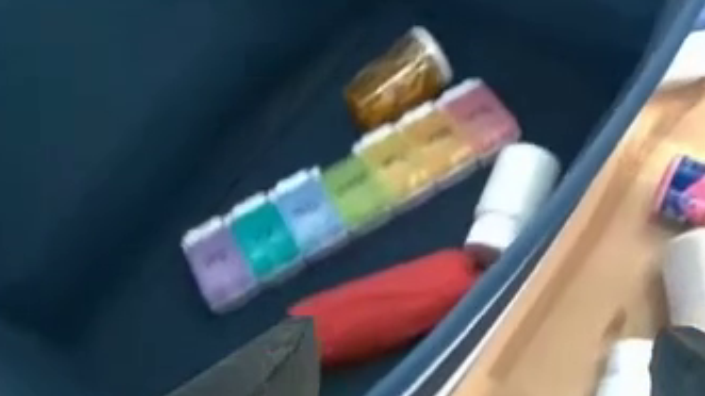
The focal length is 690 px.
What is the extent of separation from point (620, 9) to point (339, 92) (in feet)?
0.657

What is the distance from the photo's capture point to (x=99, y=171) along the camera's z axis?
0.410m

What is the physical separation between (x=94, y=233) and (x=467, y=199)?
8.92 inches

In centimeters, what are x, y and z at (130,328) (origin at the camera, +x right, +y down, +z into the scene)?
(-13.9, 8.3, 44.7)

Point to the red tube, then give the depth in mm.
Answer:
(384,301), 389 mm

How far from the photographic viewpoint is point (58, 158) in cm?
38.7

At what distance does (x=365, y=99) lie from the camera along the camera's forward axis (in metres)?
0.466

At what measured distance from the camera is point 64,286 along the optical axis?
0.417m

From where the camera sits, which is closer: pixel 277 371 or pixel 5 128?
pixel 277 371

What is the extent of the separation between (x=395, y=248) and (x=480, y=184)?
0.226 feet

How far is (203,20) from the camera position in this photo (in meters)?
0.427

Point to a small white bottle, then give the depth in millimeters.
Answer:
(512, 192), 404 millimeters

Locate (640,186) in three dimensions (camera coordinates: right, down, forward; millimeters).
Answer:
(187, -8, 432)

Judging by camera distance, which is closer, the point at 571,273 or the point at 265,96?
the point at 571,273

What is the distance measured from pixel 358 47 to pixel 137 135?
0.177 m

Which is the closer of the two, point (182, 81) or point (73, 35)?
point (73, 35)

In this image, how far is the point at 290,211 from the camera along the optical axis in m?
0.445

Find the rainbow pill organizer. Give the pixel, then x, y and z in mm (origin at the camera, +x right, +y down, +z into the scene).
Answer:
[354, 190], at (2, -4, 442)

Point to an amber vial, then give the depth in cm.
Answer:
(397, 75), 46.6 cm

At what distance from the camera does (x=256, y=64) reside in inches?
18.51

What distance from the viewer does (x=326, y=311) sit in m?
0.395
